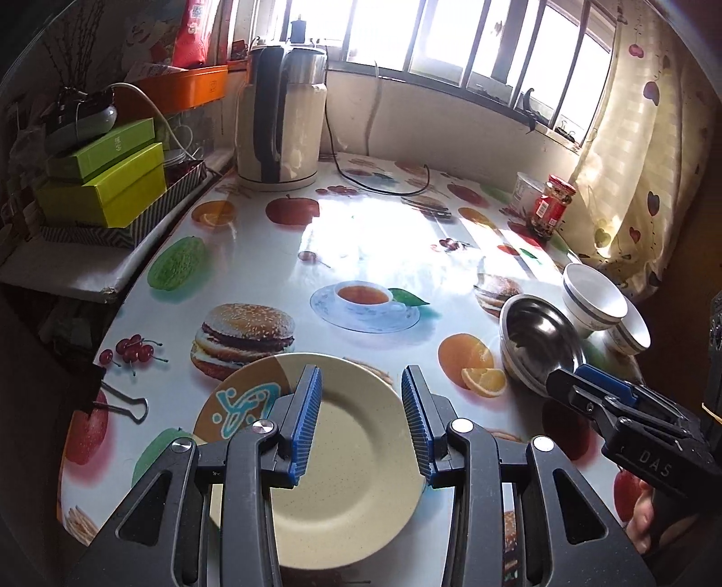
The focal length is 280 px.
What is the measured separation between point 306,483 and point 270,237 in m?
0.275

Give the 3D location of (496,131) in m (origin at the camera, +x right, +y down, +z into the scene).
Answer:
(0.341, -0.424, 0.527)

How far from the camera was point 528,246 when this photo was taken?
0.439 metres

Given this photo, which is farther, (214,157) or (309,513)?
(214,157)

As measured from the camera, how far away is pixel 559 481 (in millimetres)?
48

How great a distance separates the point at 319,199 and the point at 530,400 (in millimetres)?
389

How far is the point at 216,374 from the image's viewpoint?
0.663 ft

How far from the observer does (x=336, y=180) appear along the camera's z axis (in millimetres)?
462

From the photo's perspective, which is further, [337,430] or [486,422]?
[486,422]

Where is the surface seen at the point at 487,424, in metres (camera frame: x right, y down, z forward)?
(0.113, 0.107, 0.209)

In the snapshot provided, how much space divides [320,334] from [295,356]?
5.5 centimetres

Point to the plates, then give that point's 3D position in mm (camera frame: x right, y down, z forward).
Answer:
(361, 474), at (2, 110, 153)

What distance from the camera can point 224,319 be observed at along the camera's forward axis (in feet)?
0.780

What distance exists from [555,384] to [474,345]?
13.5cm

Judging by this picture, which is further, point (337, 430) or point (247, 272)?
point (247, 272)

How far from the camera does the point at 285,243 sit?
1.054 feet

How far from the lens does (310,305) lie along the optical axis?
0.872 ft

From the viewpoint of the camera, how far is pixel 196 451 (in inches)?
2.56
